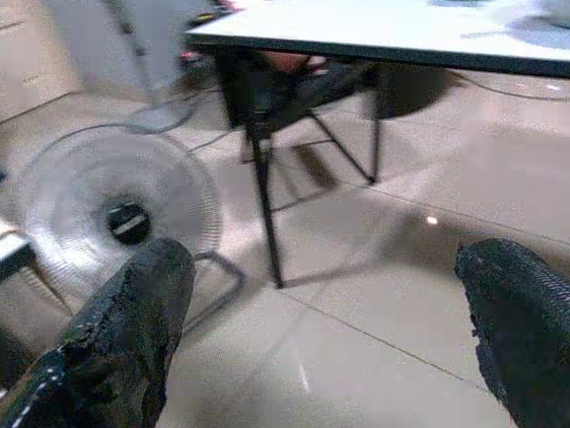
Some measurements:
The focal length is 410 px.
point (x=285, y=305) distance from viewpoint - 105.0cm
distance from camera to point (x=281, y=114) - 88.0cm
the floor fan at (x=127, y=213) to point (x=213, y=321) dist - 35.5cm
lens-to-floor fan at (x=127, y=213) distance - 86.5cm
closer to camera (point (x=213, y=321) vs point (x=142, y=356)) - point (x=142, y=356)
point (x=511, y=296) camera distance - 7.4cm
distance from camera to point (x=469, y=39) - 48.7cm
